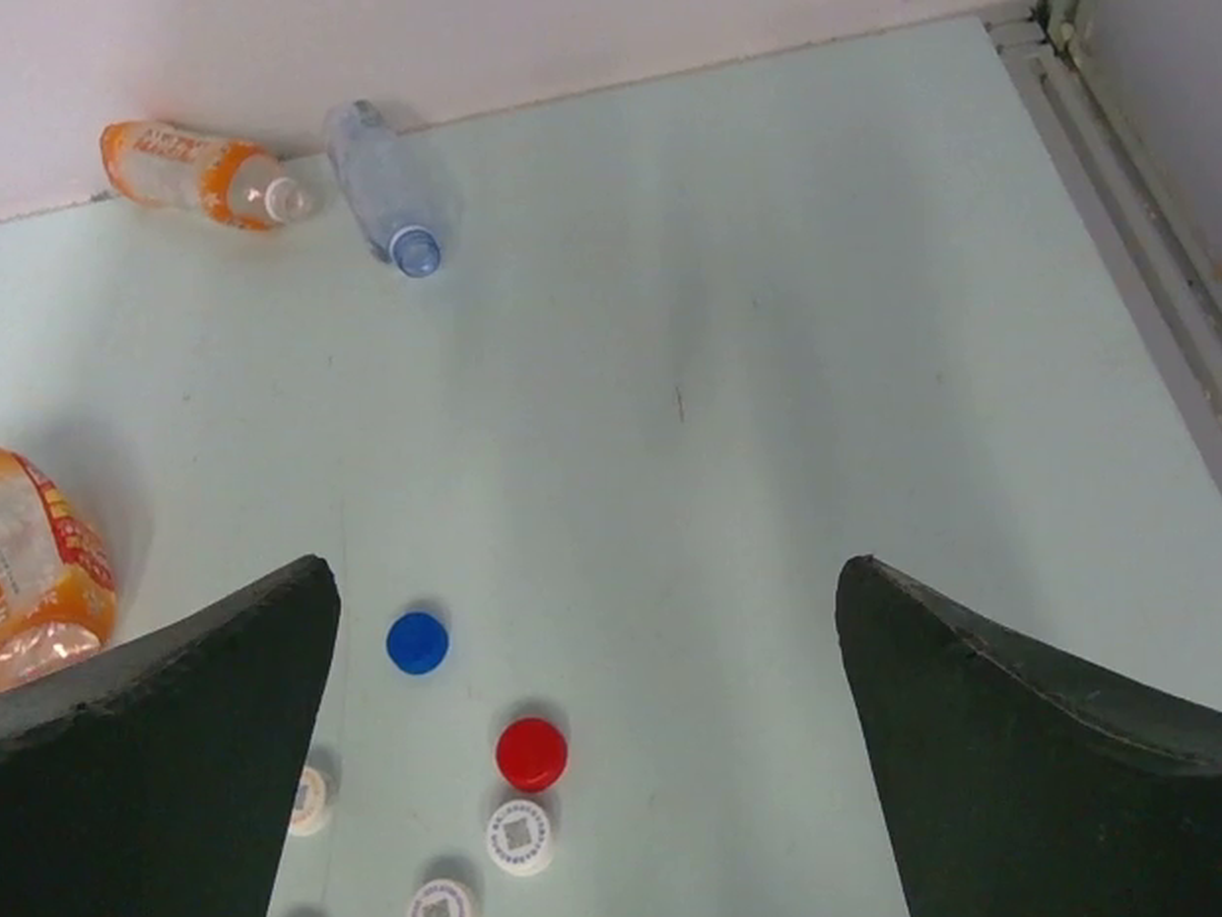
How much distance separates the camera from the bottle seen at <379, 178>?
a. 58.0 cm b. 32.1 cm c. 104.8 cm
a.
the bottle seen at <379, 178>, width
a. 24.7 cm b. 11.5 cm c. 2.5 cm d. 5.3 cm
d.
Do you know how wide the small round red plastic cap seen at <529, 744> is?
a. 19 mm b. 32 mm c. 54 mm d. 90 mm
b.
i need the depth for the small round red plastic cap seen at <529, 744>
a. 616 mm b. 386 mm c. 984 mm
b.
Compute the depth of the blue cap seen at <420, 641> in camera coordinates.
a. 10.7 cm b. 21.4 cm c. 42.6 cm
c.
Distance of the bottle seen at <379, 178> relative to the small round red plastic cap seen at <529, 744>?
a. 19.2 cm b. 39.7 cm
b.
